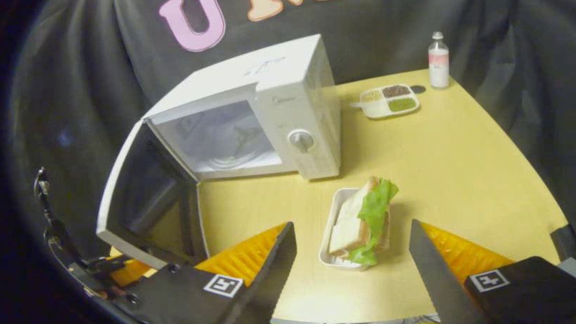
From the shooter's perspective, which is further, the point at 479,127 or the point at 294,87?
the point at 479,127

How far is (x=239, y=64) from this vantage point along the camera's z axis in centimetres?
49.6

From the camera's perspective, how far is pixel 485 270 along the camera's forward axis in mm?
62

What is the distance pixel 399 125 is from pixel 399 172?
16.0cm

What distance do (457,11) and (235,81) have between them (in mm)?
709

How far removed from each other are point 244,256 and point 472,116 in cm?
57.6

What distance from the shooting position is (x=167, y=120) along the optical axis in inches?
18.53

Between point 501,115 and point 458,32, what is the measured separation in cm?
46.5

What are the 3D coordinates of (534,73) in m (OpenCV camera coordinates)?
(0.837, -0.329, 0.368)

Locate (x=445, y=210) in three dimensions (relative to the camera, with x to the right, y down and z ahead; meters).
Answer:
(0.255, 0.105, 0.309)

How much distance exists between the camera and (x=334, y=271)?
32.8 cm

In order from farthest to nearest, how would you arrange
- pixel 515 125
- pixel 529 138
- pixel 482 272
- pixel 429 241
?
pixel 515 125 > pixel 529 138 > pixel 429 241 > pixel 482 272

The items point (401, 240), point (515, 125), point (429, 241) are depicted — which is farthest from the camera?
point (515, 125)

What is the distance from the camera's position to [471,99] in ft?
1.456

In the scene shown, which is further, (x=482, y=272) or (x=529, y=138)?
(x=529, y=138)

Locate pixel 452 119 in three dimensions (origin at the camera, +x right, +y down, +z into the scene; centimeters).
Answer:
(39.0, -10.8, 43.1)

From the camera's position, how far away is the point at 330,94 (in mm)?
491

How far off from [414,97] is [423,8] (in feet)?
1.147

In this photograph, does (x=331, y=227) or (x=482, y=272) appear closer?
(x=482, y=272)

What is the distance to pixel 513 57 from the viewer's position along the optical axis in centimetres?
42.5

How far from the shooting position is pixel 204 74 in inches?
22.26

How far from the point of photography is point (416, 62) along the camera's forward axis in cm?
61.6

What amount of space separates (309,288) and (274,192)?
25.6cm
